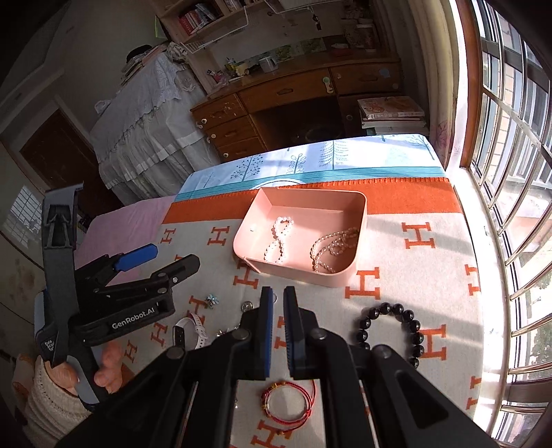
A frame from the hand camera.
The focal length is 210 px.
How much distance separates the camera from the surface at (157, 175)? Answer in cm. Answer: Estimated at 142.9 cm.
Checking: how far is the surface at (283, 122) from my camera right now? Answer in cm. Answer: Roughly 128.5 cm from the viewpoint.
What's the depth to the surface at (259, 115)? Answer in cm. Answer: It's about 108.4 cm away.
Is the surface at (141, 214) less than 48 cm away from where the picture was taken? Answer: no
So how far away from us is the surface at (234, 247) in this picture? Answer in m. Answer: Its depth is about 0.299 m.
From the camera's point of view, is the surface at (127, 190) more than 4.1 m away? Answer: no
